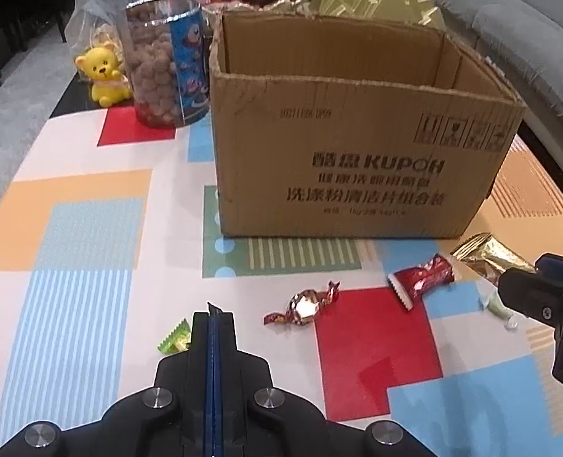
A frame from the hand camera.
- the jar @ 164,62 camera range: 36.2 centimetres.
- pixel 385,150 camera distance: 25.6 centimetres.
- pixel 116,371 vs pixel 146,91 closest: Pixel 116,371.
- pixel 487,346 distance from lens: 27.5 centimetres.
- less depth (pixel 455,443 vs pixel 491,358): Pixel 455,443.
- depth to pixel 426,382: 25.5 centimetres.
